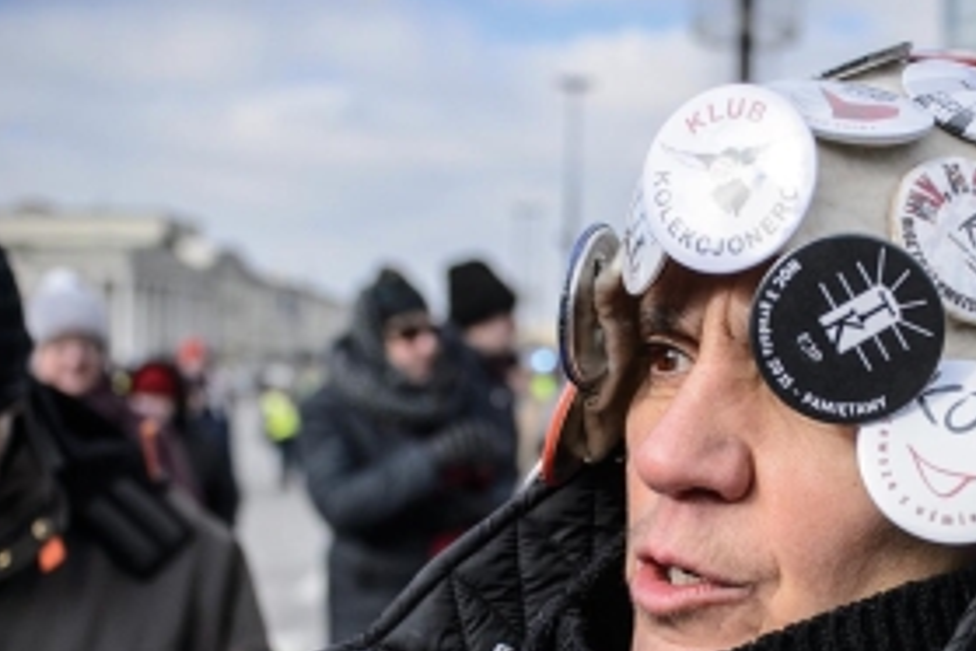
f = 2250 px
the red and white badge near (960,456)–the round badge near (848,327) distance (cm)	5.1
the white hat covered with badges depth (cm)	68.4
the round badge near (848,327) z-depth (cm)	67.3
point-to-point distance the white hat covered with badges near (974,299)–the badge with 'klub' text near (729,176) (cm)	8.4
the badge with 'klub' text near (729,176) observed depth (cm)	69.5
closer to camera (the point at (900,201) vs the point at (467,624))	point at (900,201)
camera-to-red and white badge near (960,456) distance (cm)	67.2
